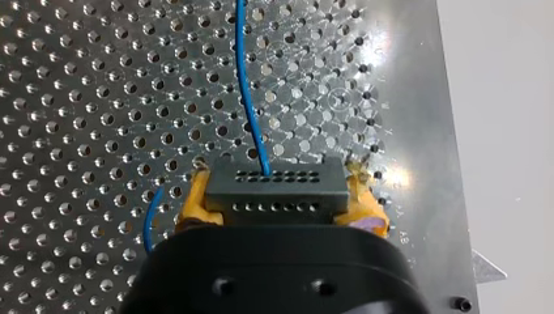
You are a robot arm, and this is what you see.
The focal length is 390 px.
(1) How far is the surface at column 278, row 213 to the surface at column 499, row 88?
Solution: approx 10.6in
(2) What distance is the surface at column 136, row 267 from the camera at?
Solution: Depth: 11.4in.
(3) Along the viewing direction, how far away is the surface at column 289, row 122?
Solution: 11.5in.
(4) how far away is the surface at column 392, row 233 from the camera in this shot
Solution: Close to 11.7in.
(5) What is the depth value of the surface at column 229, row 190?
Solution: 4.6in from the camera.
(6) Between the surface at column 278, row 213 and the surface at column 499, row 88, what's closest to the camera?
Solution: The surface at column 278, row 213 is closest.
(7) From this vantage point, how far off is the surface at column 63, row 135?
Solution: 11.3in, roughly.
